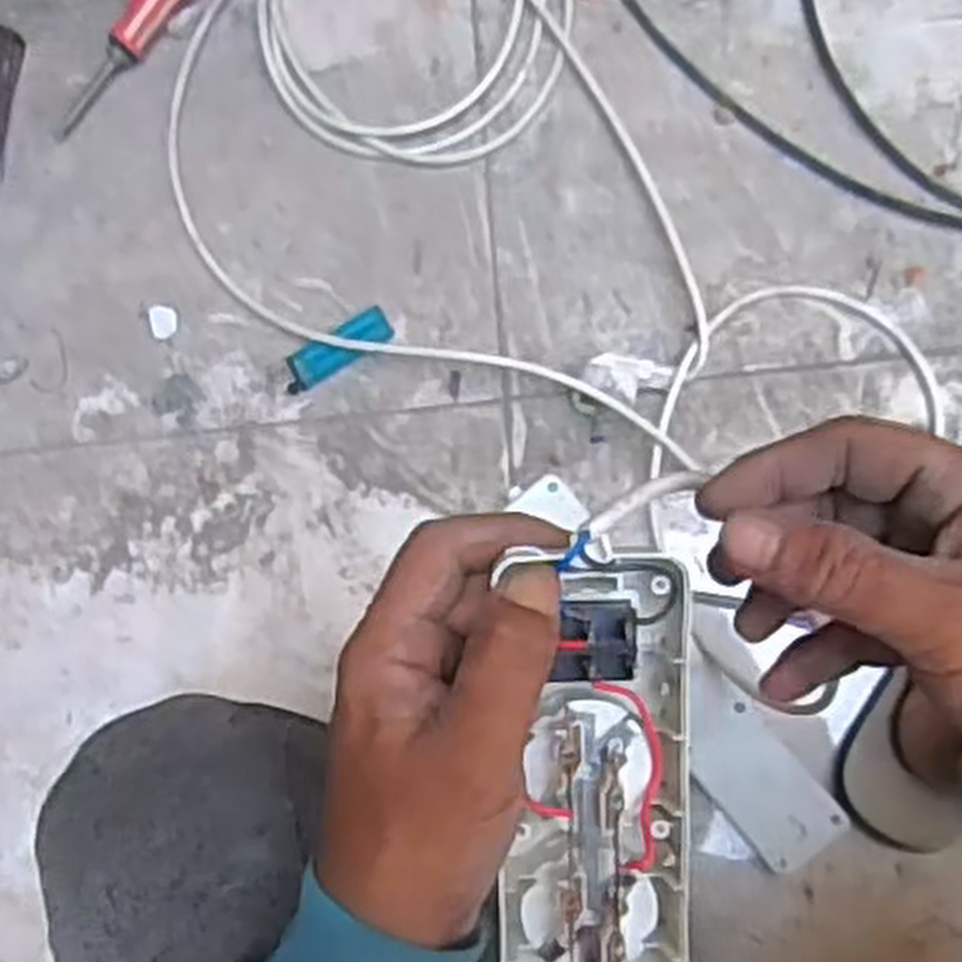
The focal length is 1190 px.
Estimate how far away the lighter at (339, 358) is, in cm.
75.0
